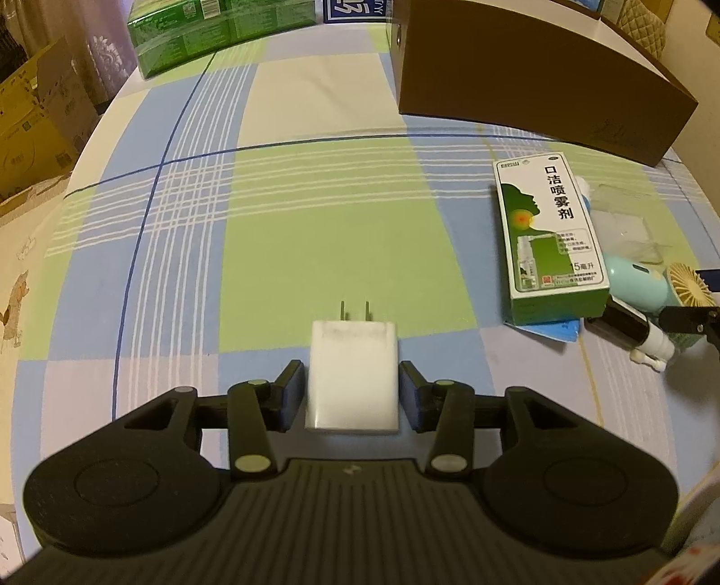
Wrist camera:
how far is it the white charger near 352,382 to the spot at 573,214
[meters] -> 0.156 meters
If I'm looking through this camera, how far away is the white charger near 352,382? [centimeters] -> It's about 13.9 centimeters away.
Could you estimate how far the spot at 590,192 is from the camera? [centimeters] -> The camera is 24.1 centimeters from the spot at 590,192.
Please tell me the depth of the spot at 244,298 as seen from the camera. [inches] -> I'd say 7.6 inches.
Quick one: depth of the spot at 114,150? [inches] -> That's 10.5 inches.
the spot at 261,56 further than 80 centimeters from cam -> No.
